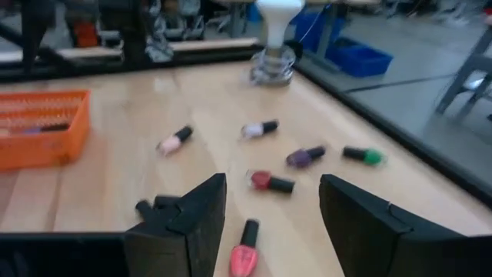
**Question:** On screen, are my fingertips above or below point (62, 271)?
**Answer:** The fingertips appear above point (62, 271) in the shot.

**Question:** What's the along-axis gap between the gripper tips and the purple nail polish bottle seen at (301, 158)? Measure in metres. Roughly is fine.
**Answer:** About 0.22 m, forward only.

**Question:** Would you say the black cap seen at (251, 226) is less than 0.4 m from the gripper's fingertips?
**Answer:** Yep.

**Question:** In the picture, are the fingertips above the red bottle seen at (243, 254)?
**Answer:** Yep.

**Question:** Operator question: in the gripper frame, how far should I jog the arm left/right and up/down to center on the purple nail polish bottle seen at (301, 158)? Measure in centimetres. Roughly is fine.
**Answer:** Go 6 cm right and 9 cm down.

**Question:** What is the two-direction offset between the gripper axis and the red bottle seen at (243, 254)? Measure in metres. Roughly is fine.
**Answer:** Move the gripper 0.01 m left and 0.13 m down.

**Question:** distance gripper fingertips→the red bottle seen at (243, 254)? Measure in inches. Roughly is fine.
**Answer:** The gap is 6 in.

